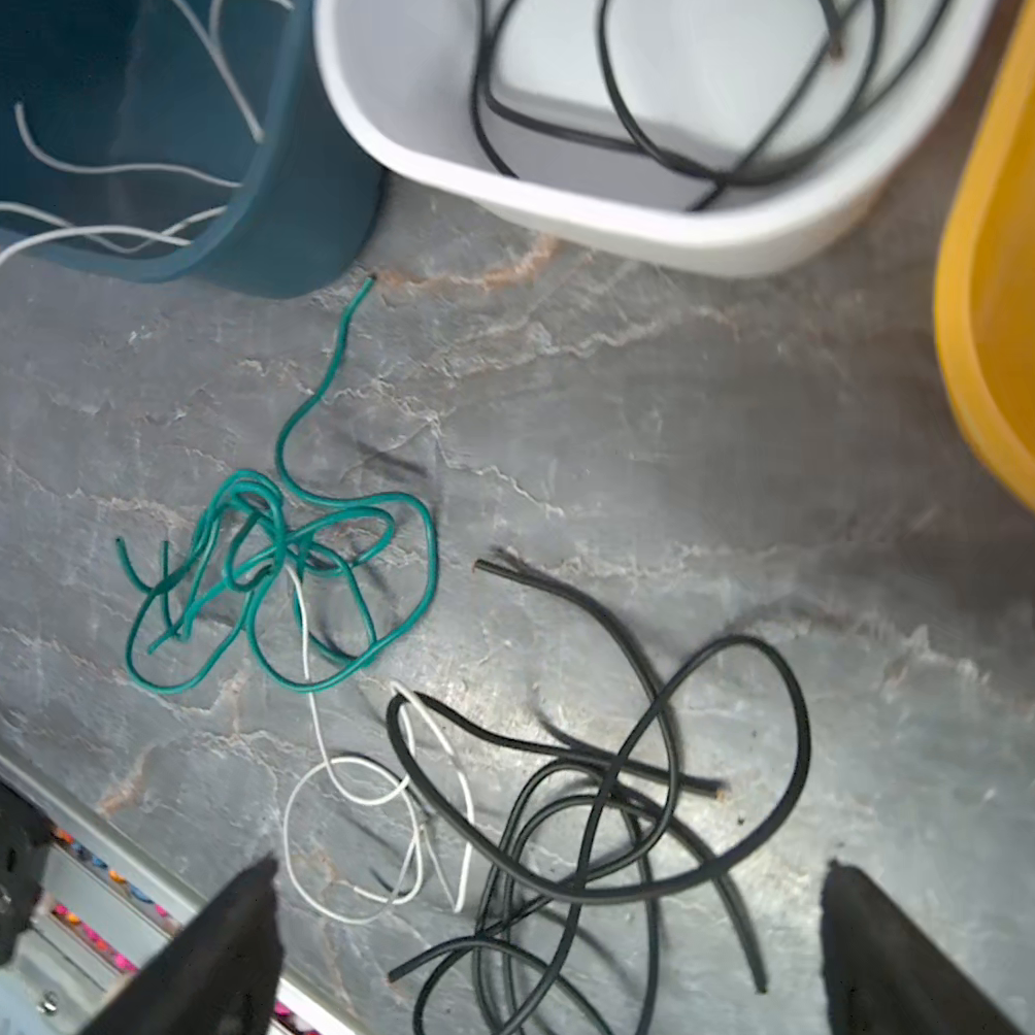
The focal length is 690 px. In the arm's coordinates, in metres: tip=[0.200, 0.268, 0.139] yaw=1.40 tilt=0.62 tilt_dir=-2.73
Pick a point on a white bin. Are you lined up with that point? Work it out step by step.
White bin: at (719, 32)
Where the gripper would land if it went straight down: (695, 700)
Gap right in the picture ≈ 0.011 m
Gap up in the picture ≈ 0.191 m
Picture right, in the arm's axes = (cos(yaw), sin(yaw)) = (cos(1.40), sin(1.40)) = (0.170, 0.985)
Picture up, in the arm's axes = (-sin(yaw), cos(yaw)) = (-0.985, 0.170)
Move = gap right * picture right + gap up * picture up = 0.011 * (0.170, 0.985) + 0.191 * (-0.985, 0.170) = (-0.186, 0.043) m
Goal = tip + move = (0.200, 0.268) + (-0.186, 0.043) = (0.014, 0.311) m
Distance to move = sqrt((-0.186)^2 + 0.043^2) = 0.191 m
Lined up (within 0.02 m)? 0.191 >= 0.02, so no
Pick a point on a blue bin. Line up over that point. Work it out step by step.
Blue bin: at (73, 40)
Where the gripper would land if it went straight down: (695, 700)
Gap right in the picture ≈ -0.240 m
Gap up in the picture ≈ 0.236 m
Picture right, in the arm's axes = (cos(yaw), sin(yaw)) = (cos(1.40), sin(1.40)) = (0.170, 0.985)
Picture up, in the arm's axes = (-sin(yaw), cos(yaw)) = (-0.985, 0.170)
Move = gap right * picture right + gap up * picture up = -0.240 * (0.170, 0.985) + 0.236 * (-0.985, 0.170) = (-0.273, -0.196) m
Goal = tip + move = (0.200, 0.268) + (-0.273, -0.196) = (-0.073, 0.072) m
Distance to move = sqrt((-0.273)^2 + (-0.196)^2) = 0.336 m
Lined up to begin with (within 0.02 m)? 0.336 >= 0.02, so no
